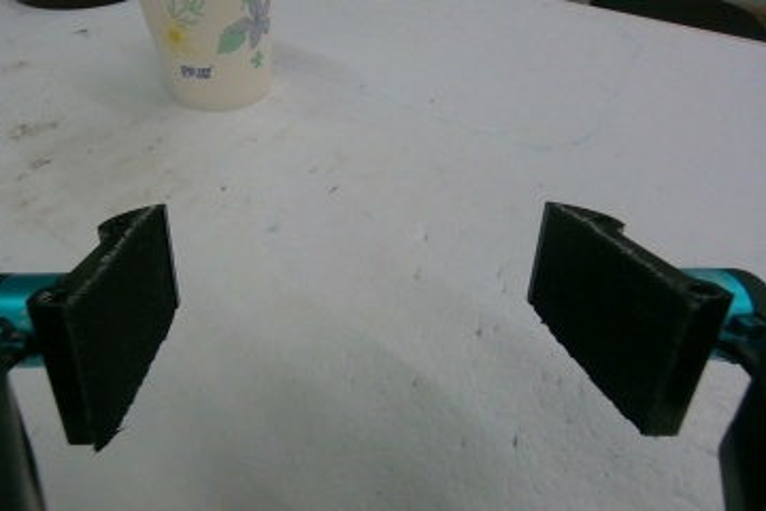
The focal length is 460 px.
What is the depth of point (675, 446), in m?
0.120
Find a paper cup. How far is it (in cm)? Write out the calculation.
Position in the image: (209, 33)
Opposite edges: (160, 55), (271, 55)
Apparent span = 271 - 160 = 111 px
Real span ≈ 5.1 cm
Depth = focal length · real span / apparent span = 460 · 5.1 / 111 = 21.1 cm
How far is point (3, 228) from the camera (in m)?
0.172
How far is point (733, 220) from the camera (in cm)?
17.9
